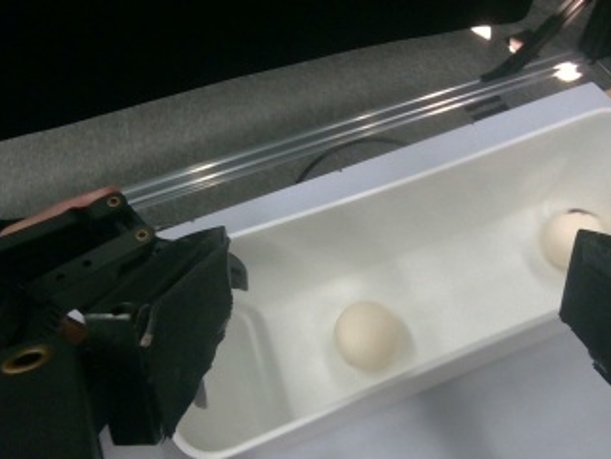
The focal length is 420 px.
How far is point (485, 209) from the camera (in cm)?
28.7
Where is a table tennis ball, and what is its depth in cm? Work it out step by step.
Pixel: (558, 222)
Edges: (546, 256), (588, 212)
Size in the image = sqrt((588 - 546)^2 + (256 - 212)^2) = 61 px
True size ≈ 4.2 cm
Depth = focal length * true size / size in the image = 420 * 4.2 / 61 = 28.9 cm
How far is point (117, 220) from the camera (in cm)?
19.0
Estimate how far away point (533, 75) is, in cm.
128.3
